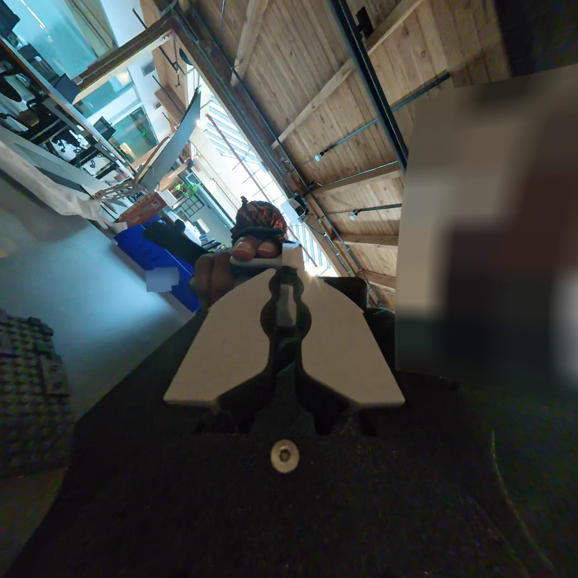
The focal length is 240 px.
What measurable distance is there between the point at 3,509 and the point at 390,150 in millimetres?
3634

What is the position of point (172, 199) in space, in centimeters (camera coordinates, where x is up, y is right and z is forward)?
(183.1, -238.5, 495.7)

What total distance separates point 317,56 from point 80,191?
3.282 m

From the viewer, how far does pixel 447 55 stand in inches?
72.94

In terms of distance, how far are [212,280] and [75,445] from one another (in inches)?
5.83

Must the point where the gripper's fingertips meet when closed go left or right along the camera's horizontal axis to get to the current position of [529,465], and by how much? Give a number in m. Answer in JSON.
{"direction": "right", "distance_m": 0.201}

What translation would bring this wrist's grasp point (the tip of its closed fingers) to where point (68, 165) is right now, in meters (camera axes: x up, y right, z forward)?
(0.492, -0.894, 0.839)

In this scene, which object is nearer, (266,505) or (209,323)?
(266,505)

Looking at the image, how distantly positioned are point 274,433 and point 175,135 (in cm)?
111.8

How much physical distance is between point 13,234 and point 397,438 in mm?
419

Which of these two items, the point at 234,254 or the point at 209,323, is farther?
the point at 234,254

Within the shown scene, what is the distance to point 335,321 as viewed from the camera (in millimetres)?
90

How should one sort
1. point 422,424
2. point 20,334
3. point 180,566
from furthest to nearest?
point 20,334, point 422,424, point 180,566

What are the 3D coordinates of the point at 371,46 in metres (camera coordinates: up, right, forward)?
(2.052, 0.703, 2.055)

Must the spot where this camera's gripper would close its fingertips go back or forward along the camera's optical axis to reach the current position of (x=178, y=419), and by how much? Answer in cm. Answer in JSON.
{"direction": "back", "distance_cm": 8.5}

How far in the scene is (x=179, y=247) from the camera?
9.63 inches

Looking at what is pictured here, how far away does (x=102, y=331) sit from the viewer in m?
0.279

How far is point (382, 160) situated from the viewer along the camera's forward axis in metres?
3.158

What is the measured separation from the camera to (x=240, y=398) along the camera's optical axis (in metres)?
0.066

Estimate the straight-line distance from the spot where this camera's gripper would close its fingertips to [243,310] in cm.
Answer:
5.4

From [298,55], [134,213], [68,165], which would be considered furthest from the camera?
[298,55]

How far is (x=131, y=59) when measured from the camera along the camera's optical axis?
3883 millimetres

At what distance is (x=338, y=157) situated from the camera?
3752 mm

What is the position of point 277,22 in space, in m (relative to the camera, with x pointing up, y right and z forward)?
(3.193, -0.139, 2.905)

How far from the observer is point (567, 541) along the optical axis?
0.512 ft

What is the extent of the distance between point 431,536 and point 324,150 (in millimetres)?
4469

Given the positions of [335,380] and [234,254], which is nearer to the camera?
[335,380]
